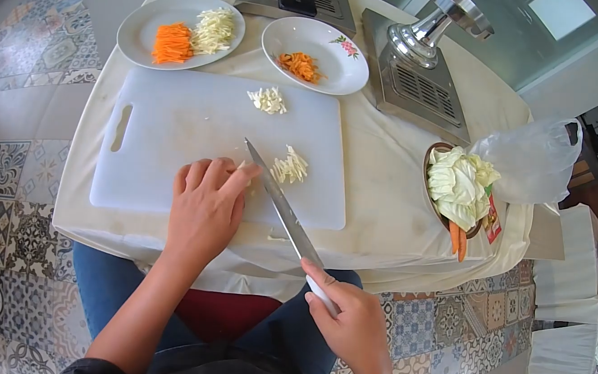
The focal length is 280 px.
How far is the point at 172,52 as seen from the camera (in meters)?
0.36

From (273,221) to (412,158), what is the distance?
30.3cm

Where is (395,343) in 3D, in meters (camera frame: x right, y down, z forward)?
(0.484, 0.747, 1.138)

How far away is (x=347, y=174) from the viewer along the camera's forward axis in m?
0.43

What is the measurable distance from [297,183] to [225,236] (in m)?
0.13

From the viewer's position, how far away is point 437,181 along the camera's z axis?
41.7cm

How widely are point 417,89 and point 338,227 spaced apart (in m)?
0.36

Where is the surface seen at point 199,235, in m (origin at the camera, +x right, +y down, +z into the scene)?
(-0.108, 0.050, 0.284)

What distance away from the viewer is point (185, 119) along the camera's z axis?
0.35 meters

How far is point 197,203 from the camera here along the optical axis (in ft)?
0.95

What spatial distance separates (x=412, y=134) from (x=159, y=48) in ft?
1.61

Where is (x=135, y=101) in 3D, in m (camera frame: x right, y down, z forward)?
(-0.230, -0.131, 0.336)

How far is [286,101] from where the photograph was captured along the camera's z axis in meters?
0.42

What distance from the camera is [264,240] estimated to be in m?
0.35

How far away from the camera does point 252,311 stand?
62.9cm

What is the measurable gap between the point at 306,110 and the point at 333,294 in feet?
0.92

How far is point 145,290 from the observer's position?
0.868ft
